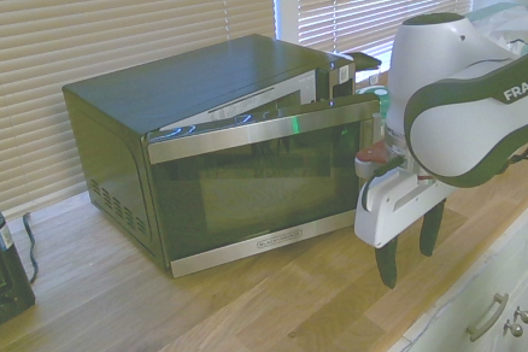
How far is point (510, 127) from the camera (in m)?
0.384
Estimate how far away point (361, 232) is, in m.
0.556
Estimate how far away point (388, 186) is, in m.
0.538
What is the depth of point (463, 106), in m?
0.400
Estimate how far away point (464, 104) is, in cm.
39.9
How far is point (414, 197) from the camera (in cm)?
58.0
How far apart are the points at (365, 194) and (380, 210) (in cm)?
2.4
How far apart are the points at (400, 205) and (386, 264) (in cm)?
9.6
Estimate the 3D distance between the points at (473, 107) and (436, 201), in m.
0.260
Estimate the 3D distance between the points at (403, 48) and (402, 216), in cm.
19.7
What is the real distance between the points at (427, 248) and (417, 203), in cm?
13.0
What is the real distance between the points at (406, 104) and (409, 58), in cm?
5.2
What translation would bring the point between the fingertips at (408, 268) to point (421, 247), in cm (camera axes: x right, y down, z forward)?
2.4, -2.1, 2.6
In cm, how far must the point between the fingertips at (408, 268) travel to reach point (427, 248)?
4.1
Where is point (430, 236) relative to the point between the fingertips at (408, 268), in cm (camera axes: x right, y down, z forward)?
3.3, -4.1, 0.7
